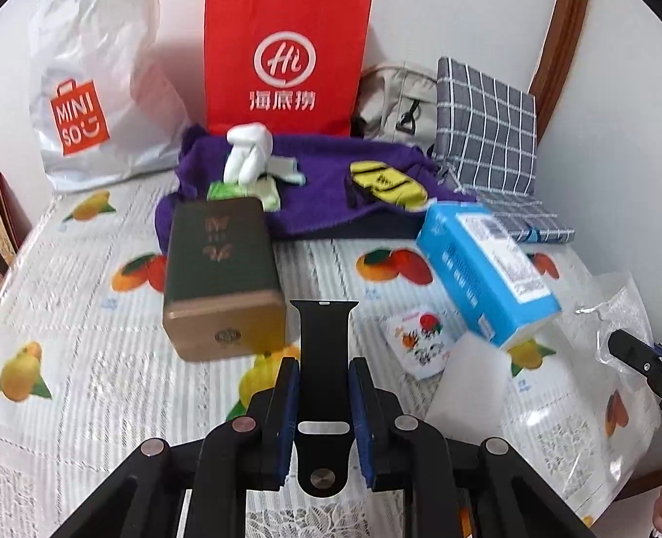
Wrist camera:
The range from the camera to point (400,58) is 0.465 m.
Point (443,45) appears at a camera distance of 0.448 m.
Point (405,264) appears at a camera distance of 0.311 m.
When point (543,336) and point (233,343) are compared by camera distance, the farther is point (543,336).
